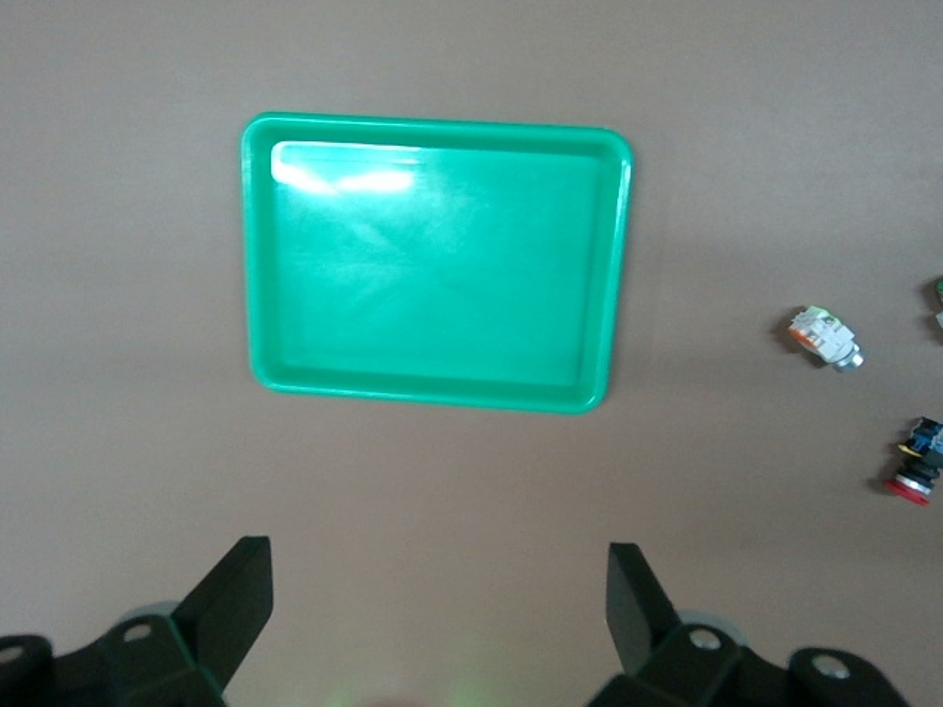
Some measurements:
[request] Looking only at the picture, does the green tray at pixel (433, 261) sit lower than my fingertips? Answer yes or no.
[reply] no
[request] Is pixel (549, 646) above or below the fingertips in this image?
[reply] below
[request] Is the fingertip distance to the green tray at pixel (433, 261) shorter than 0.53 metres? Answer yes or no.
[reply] yes
